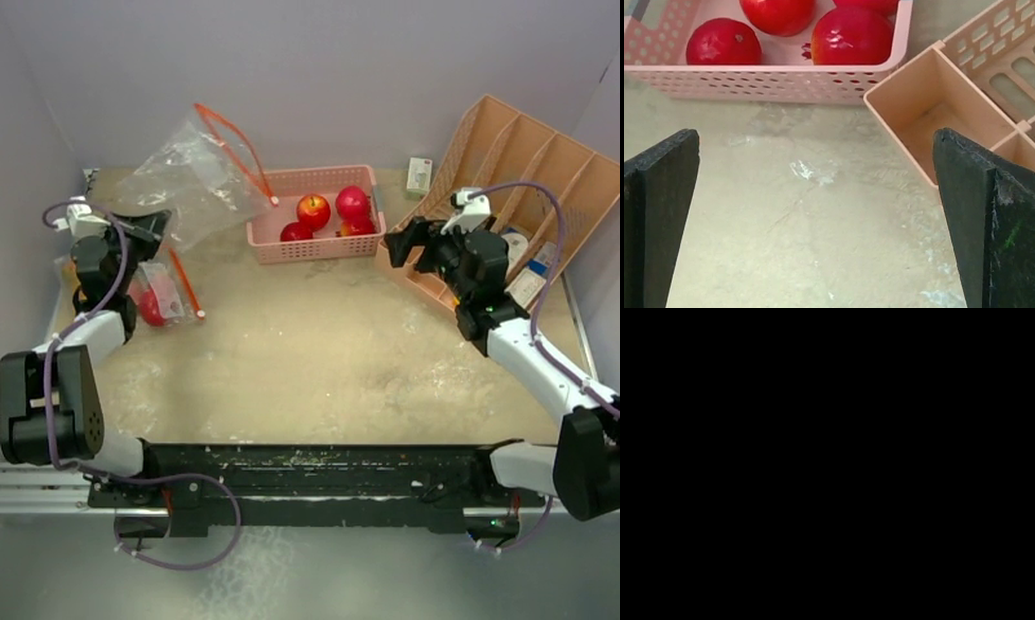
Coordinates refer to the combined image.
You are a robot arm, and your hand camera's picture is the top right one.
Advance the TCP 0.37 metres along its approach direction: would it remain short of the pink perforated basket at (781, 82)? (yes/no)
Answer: No
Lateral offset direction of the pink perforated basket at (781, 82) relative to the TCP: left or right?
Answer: I'm going with left.
